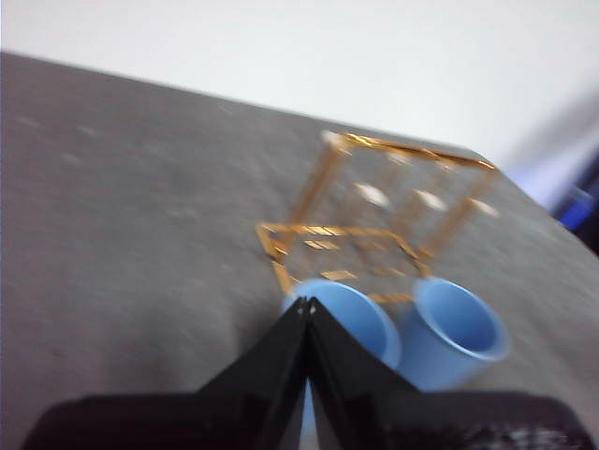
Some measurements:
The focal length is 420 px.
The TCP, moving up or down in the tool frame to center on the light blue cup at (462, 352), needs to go 134 millimeters down.
